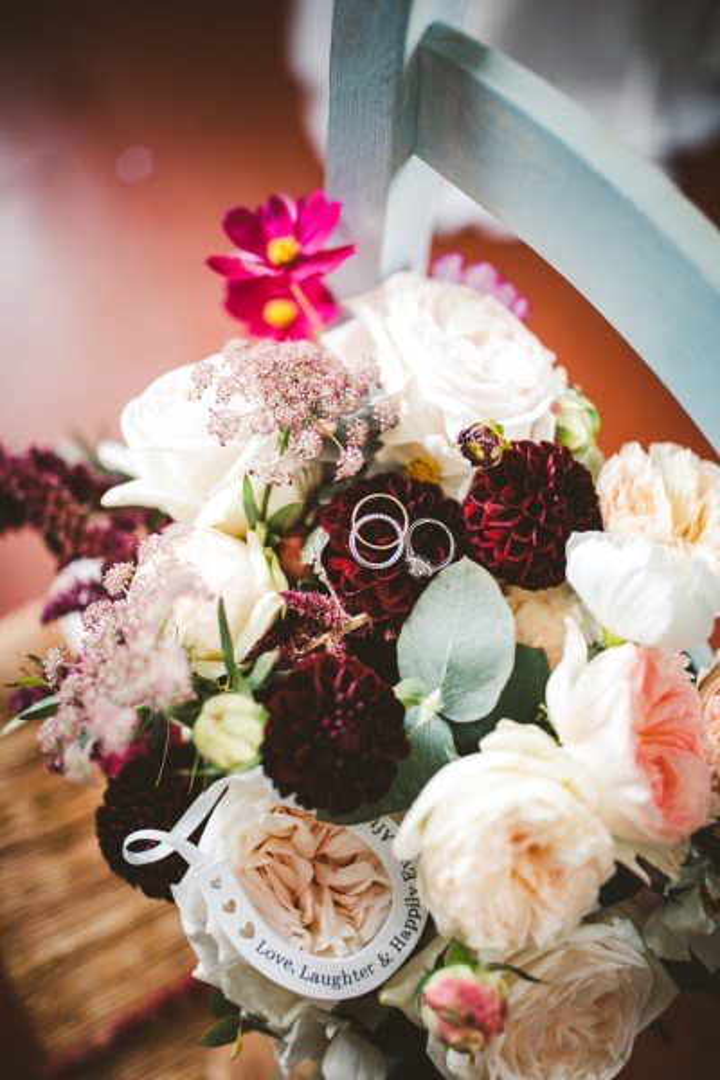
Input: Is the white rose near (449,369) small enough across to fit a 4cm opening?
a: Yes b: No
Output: b
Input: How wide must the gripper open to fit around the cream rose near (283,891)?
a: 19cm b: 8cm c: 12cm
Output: b
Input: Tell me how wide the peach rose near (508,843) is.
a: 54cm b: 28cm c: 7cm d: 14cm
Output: c
